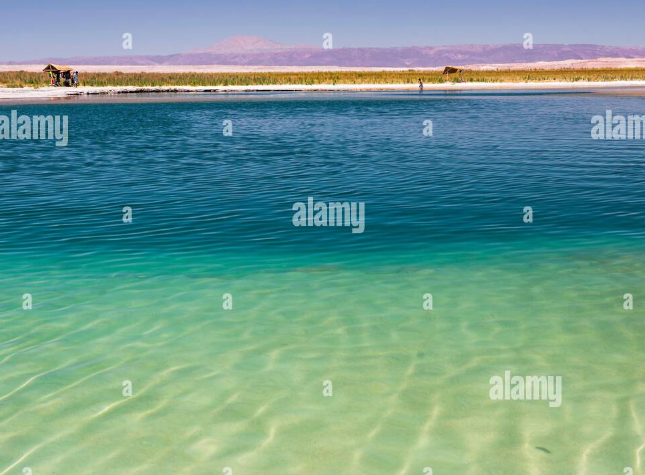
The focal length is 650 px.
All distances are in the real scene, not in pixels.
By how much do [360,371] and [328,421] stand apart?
1193 mm

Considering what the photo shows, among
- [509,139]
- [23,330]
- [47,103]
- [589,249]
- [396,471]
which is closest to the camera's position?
[396,471]

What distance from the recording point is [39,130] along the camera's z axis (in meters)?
42.0

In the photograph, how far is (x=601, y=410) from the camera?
22.0ft

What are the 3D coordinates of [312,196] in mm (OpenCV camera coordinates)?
(-288, -1137, 18302)

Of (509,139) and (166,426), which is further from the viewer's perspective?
(509,139)

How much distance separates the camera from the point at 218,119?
50.2 m

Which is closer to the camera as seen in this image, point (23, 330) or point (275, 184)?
point (23, 330)

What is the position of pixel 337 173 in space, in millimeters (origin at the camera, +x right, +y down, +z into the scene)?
(524, -2224, 22731)

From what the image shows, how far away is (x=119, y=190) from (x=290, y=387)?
1413 cm

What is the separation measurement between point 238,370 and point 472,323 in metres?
3.43

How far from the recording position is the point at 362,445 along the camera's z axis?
6178 mm

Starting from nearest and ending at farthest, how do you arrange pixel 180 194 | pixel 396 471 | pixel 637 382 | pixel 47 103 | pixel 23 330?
pixel 396 471 < pixel 637 382 < pixel 23 330 < pixel 180 194 < pixel 47 103

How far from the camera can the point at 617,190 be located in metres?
18.3

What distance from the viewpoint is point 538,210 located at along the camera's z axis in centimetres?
1615

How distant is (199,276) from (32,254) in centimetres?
379

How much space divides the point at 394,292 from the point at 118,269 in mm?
5010

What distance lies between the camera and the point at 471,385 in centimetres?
737

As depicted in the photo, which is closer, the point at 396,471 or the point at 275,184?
the point at 396,471

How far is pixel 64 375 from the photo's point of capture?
25.3ft

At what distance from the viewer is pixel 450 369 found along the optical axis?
7.77 m

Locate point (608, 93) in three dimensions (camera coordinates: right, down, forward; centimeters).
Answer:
(3250, -1630, 7418)

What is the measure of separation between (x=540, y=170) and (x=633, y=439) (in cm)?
1721
